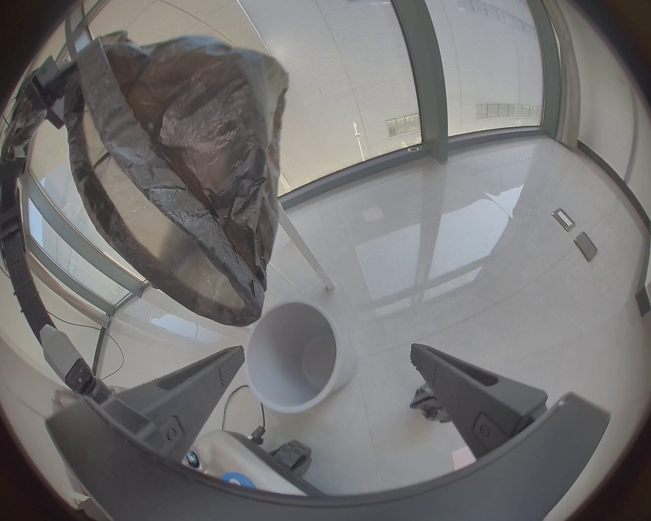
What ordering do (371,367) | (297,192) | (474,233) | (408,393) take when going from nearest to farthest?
(408,393)
(371,367)
(474,233)
(297,192)

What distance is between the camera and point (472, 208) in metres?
0.599

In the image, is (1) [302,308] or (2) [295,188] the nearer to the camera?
(1) [302,308]

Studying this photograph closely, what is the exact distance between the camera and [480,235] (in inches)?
20.74

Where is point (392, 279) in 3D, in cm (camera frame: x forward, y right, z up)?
(57.7, 23.3, -6.4)

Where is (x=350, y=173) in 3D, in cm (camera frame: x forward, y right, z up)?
(94.9, 14.9, 50.3)

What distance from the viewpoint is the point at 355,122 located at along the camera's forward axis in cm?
80.2

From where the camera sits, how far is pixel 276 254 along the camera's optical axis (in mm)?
865

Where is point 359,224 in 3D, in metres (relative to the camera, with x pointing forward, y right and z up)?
(0.779, 0.155, 0.163)

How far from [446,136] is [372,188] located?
53.8 centimetres

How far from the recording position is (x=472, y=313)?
0.411m

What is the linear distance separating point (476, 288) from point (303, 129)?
104.8 centimetres

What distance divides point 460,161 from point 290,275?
1.143 metres

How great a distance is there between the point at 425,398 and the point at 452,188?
0.873m

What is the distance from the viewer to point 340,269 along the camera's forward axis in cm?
67.7

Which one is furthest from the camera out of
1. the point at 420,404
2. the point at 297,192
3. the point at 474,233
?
the point at 297,192

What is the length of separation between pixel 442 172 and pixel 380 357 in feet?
3.129

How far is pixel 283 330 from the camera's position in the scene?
1.438ft

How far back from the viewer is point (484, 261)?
1.554 feet

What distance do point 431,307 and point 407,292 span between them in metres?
0.090

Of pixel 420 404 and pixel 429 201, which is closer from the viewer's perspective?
pixel 420 404

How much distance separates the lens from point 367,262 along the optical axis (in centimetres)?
65.2

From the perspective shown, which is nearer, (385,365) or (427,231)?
(385,365)
